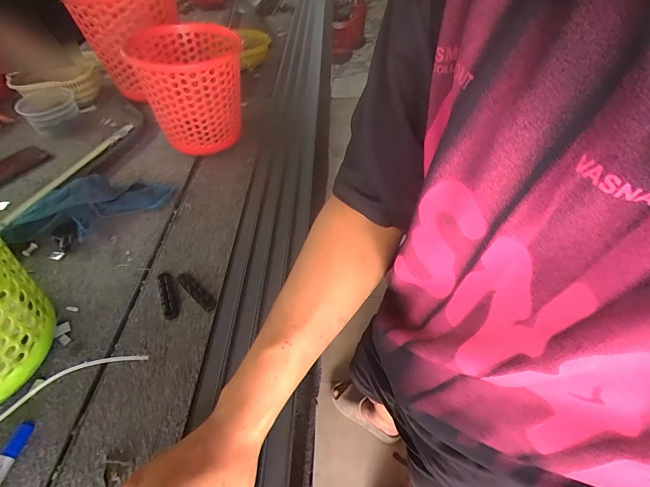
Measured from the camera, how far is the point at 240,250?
0.539m

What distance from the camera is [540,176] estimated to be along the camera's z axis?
0.624ft

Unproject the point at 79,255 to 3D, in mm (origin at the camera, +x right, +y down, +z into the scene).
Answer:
(-369, 17, 545)

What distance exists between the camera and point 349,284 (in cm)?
35.6

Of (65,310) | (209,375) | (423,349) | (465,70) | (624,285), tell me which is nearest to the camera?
(624,285)

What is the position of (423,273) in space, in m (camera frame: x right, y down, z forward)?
(0.081, 0.025, 0.301)

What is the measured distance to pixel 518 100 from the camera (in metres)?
0.183

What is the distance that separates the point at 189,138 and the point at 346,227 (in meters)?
0.443

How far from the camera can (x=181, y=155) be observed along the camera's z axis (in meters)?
0.728

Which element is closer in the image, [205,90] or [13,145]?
[205,90]

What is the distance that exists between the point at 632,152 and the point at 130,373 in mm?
489

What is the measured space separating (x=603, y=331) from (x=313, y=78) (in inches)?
41.84

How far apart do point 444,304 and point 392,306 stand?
107mm

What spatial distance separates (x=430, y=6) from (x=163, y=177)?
0.605 meters

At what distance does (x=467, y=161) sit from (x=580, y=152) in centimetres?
5.9

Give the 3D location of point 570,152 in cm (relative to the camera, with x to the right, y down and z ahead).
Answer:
(11.9, -4.4, 17.7)

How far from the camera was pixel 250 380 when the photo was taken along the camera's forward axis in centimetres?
32.2

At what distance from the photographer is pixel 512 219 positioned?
0.676 feet

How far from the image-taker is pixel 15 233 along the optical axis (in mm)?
560

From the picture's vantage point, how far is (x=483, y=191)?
8.36 inches

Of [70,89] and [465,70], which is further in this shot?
[70,89]

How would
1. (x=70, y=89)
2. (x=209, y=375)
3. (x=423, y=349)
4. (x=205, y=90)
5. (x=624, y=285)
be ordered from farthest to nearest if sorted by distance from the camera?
(x=70, y=89), (x=205, y=90), (x=209, y=375), (x=423, y=349), (x=624, y=285)

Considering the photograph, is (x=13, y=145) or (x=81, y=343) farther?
(x=13, y=145)
